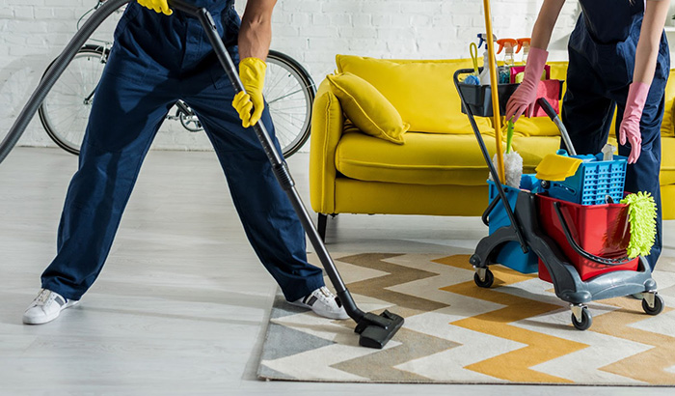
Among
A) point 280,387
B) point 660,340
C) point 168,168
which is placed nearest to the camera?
point 280,387

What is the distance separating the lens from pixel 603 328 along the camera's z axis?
2.04 meters

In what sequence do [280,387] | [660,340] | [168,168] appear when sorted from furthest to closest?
[168,168]
[660,340]
[280,387]

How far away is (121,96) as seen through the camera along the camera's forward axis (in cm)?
194

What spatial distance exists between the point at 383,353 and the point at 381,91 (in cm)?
182

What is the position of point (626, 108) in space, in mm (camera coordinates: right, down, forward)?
(846, -261, 2111)

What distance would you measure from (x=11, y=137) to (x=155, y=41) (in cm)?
47

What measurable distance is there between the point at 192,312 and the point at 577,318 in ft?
3.63

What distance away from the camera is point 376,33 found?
5.07 metres

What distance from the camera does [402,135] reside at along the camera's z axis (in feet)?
9.42

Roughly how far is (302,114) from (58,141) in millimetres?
1660

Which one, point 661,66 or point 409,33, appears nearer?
point 661,66

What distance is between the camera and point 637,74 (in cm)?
207

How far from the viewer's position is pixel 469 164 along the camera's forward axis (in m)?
2.80

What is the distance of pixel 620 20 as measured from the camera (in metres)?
2.12

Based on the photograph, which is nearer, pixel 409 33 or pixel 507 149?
pixel 507 149

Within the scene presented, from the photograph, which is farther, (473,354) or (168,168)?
(168,168)

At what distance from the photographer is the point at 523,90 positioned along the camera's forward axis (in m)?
2.22

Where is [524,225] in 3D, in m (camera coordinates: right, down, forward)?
(0.56, 0.08, 2.17)

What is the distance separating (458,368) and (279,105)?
3.61 m

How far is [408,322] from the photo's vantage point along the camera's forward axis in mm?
2053

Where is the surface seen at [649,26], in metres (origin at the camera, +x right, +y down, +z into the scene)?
(0.87, -0.48, 2.01)

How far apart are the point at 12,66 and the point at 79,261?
3630 mm
